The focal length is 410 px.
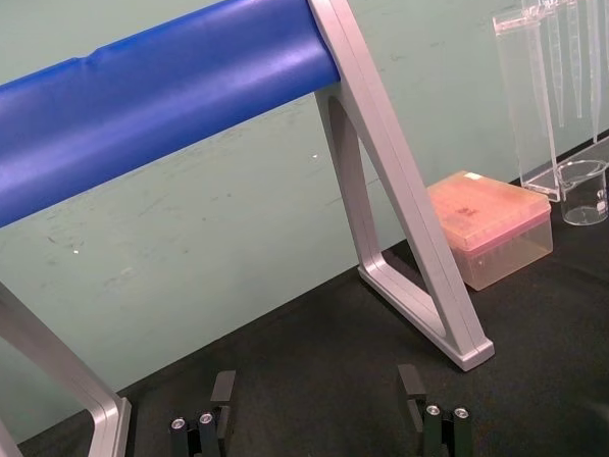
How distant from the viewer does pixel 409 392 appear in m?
0.16

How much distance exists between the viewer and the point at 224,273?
66.7 centimetres

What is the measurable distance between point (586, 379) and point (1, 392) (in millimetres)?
779

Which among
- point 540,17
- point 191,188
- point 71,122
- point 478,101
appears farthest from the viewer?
point 478,101

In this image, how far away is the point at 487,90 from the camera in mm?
715

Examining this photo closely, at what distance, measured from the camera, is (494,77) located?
0.71m

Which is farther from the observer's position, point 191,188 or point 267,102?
point 191,188

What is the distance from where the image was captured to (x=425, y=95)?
0.68m

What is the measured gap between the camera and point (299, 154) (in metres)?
0.63

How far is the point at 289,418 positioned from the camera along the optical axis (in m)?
0.29

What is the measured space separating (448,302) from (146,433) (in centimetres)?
27.8

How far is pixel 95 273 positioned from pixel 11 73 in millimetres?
289

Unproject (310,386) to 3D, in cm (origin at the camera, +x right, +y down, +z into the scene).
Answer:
(0.5, 11.9, 30.5)

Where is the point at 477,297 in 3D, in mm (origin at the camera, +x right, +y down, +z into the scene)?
(130, 52, 303)

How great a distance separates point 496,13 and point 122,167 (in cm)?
69.0

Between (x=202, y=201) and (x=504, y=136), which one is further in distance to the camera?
(x=504, y=136)

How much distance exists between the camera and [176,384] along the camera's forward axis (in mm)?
382

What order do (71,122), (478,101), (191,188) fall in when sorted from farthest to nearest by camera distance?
(478,101)
(191,188)
(71,122)

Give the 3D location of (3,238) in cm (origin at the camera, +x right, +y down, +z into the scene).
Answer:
(-42.3, 1.4, 56.2)

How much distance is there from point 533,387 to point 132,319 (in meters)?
0.59

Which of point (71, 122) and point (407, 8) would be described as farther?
point (407, 8)

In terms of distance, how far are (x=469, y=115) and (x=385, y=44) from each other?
214mm

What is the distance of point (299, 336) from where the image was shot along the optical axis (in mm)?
359
